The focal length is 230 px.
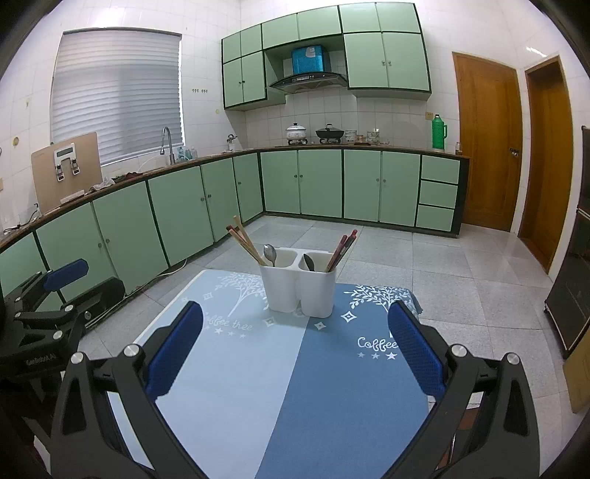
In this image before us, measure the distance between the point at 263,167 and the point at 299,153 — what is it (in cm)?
46.6

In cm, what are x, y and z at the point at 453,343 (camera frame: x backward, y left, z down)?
(-83.6, -78.4, 50.9)

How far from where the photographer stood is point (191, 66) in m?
1.764

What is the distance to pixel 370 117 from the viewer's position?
2167mm

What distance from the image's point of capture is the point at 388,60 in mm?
1448

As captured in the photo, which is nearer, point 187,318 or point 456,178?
point 187,318

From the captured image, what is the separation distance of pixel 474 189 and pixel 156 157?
3372 mm

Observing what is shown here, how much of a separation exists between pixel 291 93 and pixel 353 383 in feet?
9.678

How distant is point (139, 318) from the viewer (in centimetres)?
112.3

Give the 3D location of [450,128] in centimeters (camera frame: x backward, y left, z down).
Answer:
(-179.4, -167.4, -122.2)

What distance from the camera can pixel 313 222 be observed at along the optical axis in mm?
2369

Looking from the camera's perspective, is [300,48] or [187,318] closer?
[187,318]

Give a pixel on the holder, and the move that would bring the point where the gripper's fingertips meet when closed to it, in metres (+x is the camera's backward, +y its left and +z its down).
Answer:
[298,291], offset (-0.319, -0.005, 0.065)

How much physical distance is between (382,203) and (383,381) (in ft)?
6.361

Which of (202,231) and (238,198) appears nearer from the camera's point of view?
(202,231)

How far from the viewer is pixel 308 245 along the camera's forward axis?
1897 millimetres

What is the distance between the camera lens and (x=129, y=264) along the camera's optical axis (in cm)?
123.4

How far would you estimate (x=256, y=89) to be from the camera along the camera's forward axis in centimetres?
212.5
